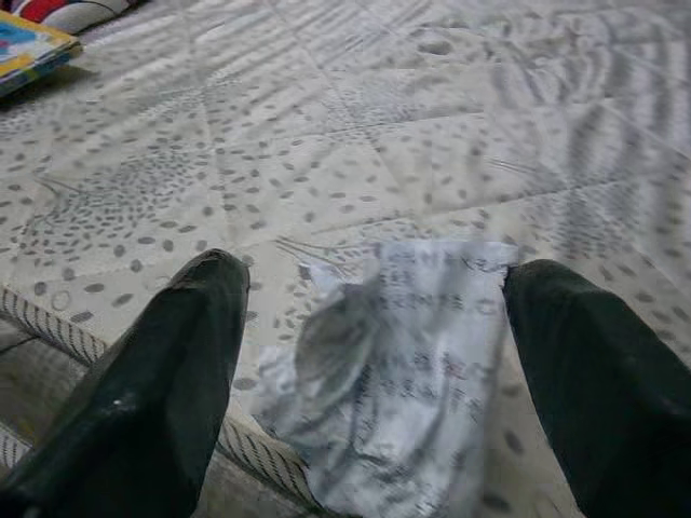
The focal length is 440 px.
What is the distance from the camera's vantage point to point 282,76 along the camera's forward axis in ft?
1.222

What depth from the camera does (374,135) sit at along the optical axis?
30.3 cm

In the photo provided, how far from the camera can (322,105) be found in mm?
335

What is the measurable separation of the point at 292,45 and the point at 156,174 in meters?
0.224

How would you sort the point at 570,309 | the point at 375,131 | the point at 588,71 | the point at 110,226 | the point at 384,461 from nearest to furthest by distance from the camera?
the point at 570,309
the point at 384,461
the point at 110,226
the point at 375,131
the point at 588,71

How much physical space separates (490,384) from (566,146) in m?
0.235

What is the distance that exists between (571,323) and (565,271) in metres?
0.019

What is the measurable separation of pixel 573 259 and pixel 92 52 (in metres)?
0.432

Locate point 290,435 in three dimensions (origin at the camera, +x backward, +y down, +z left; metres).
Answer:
(-0.128, 0.052, 0.016)

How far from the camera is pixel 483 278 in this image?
4.94 inches

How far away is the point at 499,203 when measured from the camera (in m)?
0.251

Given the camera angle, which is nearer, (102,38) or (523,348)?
(523,348)

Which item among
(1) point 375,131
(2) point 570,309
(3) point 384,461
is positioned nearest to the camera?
(2) point 570,309

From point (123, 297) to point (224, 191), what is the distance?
3.36 inches

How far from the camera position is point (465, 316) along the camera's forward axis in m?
0.126

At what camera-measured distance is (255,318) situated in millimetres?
192

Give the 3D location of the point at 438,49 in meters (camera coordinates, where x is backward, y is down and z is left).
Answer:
(-0.420, -0.198, -0.089)

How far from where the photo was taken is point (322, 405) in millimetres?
128

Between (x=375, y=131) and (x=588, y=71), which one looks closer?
(x=375, y=131)

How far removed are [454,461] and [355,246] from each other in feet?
0.411

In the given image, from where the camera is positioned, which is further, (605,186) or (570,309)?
(605,186)

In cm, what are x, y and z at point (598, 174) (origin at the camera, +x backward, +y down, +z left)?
(-27.4, -5.2, -15.8)

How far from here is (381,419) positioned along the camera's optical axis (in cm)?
12.5
